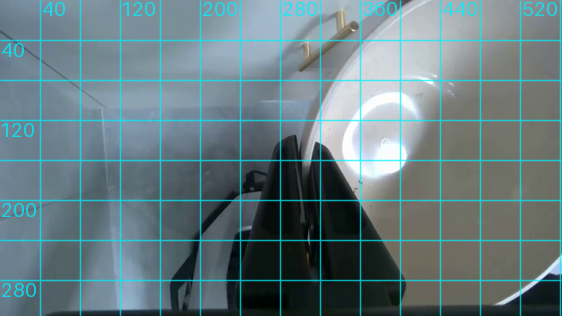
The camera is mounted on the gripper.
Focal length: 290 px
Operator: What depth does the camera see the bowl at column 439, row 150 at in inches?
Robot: 6.4 inches
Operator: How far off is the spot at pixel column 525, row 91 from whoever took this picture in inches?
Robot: 5.4 inches
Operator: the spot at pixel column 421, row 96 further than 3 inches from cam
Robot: yes
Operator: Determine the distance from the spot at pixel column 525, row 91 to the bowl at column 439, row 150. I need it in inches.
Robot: 1.9 inches
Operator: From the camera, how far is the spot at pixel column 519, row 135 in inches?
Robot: 5.7 inches
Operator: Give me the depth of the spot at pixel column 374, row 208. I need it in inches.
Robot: 6.5 inches
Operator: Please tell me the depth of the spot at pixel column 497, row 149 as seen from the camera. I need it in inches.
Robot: 6.0 inches
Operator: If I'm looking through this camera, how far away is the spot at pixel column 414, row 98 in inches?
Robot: 6.2 inches
